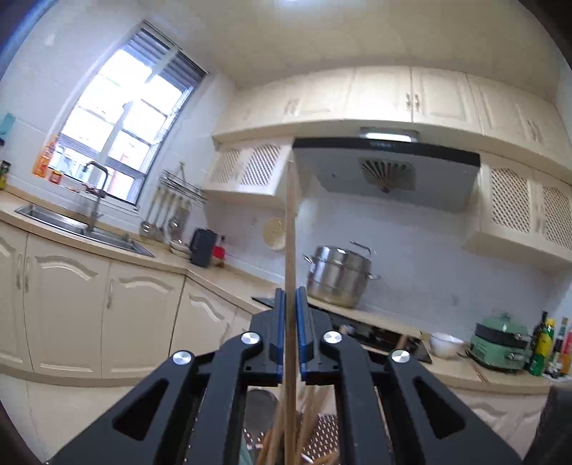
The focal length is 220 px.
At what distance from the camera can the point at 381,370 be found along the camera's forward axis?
0.207ft

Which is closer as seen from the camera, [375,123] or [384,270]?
[375,123]

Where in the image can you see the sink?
(79, 229)

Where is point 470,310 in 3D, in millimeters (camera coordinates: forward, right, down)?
(811, 965, 376)

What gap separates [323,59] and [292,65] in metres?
0.254

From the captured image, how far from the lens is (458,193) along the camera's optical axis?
80.6 centimetres

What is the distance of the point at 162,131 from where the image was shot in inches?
53.45

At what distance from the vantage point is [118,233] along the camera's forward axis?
3.670 feet

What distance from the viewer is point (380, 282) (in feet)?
3.683

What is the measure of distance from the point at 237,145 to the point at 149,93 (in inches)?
34.34

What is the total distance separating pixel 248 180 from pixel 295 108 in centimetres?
55.5

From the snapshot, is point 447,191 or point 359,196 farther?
point 359,196

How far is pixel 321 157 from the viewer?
104.6 cm

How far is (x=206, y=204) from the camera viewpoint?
1727mm

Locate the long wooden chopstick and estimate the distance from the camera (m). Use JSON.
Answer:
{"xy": [290, 258], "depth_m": 0.140}

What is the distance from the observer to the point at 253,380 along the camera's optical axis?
2.51 inches

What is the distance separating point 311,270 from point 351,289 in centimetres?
19.5

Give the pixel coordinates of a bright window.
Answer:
(118,125)

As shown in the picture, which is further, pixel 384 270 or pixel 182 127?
pixel 182 127

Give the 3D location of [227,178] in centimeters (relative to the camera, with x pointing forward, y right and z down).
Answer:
(150.5, -42.8, -43.3)
